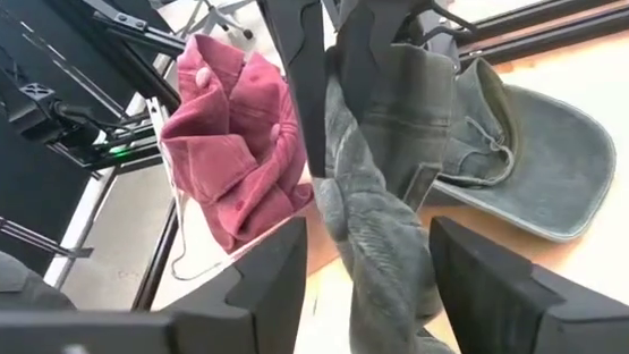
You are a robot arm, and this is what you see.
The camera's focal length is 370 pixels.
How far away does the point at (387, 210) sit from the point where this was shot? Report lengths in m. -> 0.106 m.
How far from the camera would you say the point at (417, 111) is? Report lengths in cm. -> 12.8 cm.
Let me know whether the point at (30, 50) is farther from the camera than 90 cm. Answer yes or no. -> Yes.
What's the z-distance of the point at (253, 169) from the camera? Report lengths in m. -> 0.303 m.
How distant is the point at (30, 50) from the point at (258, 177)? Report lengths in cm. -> 267.1 cm.
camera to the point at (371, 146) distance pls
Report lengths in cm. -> 13.0 cm.
